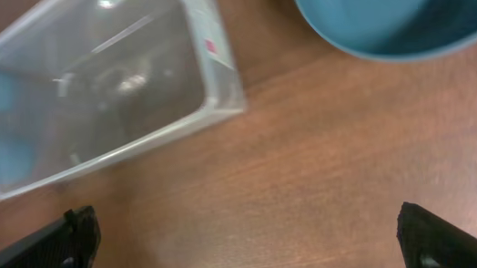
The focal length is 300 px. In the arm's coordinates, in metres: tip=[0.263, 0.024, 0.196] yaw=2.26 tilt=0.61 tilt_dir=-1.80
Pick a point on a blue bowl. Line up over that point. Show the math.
Blue bowl: at (400, 5)
Going straight down, the gripper lands at: (325, 158)
Error right in the picture ~ 0.067 m
Error up in the picture ~ 0.140 m
Picture right, in the arm's axes = (cos(yaw), sin(yaw)) = (cos(2.26), sin(2.26)) = (-0.636, 0.772)
Picture up, in the arm's axes = (-sin(yaw), cos(yaw)) = (-0.772, -0.636)
Move = error right * picture right + error up * picture up = 0.067 * (-0.636, 0.772) + 0.140 * (-0.772, -0.636) = (-0.151, -0.037) m
Target = tip + move = (0.263, 0.024) + (-0.151, -0.037) = (0.112, -0.013) m
Length of the move = sqrt((-0.151)**2 + (-0.037)**2) = 0.155 m
Lined up before moving (within 0.02 m)? 0.155 >= 0.02, so no
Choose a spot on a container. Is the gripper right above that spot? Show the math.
Container: at (104, 77)
Going straight down, the gripper lands at: (325, 158)
Error right in the picture ~ -0.297 m
Error up in the picture ~ 0.097 m
Picture right, in the arm's axes = (cos(yaw), sin(yaw)) = (cos(2.26), sin(2.26)) = (-0.636, 0.772)
Picture up, in the arm's axes = (-sin(yaw), cos(yaw)) = (-0.772, -0.636)
Move = error right * picture right + error up * picture up = -0.297 * (-0.636, 0.772) + 0.097 * (-0.772, -0.636) = (0.114, -0.291) m
Target = tip + move = (0.263, 0.024) + (0.114, -0.291) = (0.377, -0.267) m
Length of the move = sqrt(0.114**2 + (-0.291)**2) = 0.313 m
Lined up (within 0.02 m)? 0.313 >= 0.02, so no
